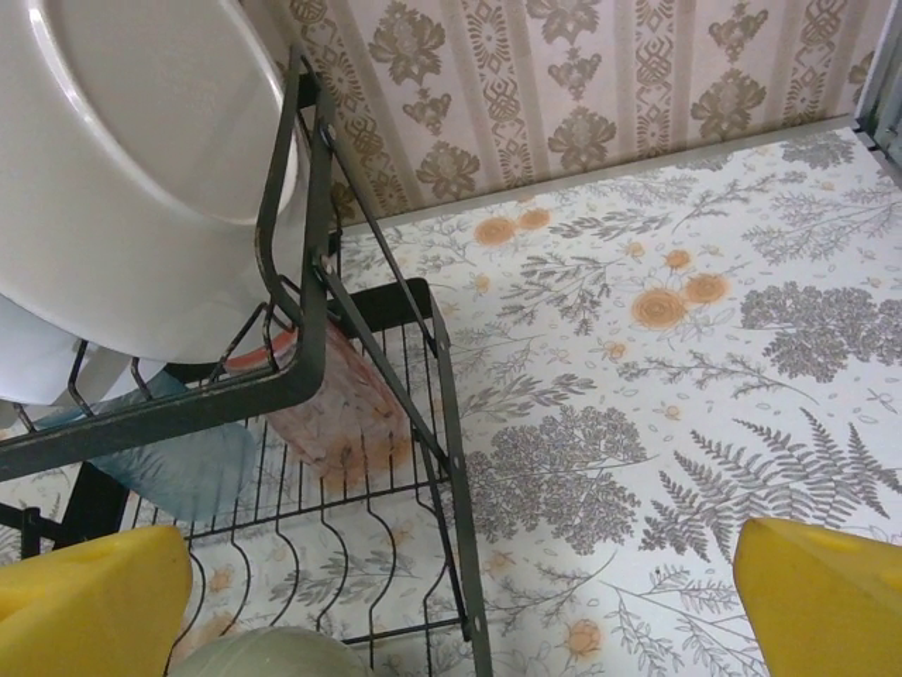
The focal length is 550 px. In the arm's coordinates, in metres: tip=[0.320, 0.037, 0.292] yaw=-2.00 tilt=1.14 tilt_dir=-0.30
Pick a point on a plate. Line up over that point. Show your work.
Plate: at (143, 105)
Spot straight below the gripper: below the image
Gap right in the image ≈ -0.093 m
Gap up in the image ≈ 0.136 m
Image right, in the arm's axes = (cos(yaw), sin(yaw)) = (cos(-2.00), sin(-2.00)) = (-0.416, -0.909)
Image up, in the arm's axes = (-sin(yaw), cos(yaw)) = (0.909, -0.416)
Move = gap right × image right + gap up × image up = -0.093 × (-0.416, -0.909) + 0.136 × (0.909, -0.416) = (0.162, 0.028) m
Goal = tip + move = (0.320, 0.037) + (0.162, 0.028) = (0.482, 0.065) m
Length of the move = √(0.162² + 0.028²) = 0.164 m
Lined up before moving (within 0.02 m)? 0.164 ≥ 0.02, so no
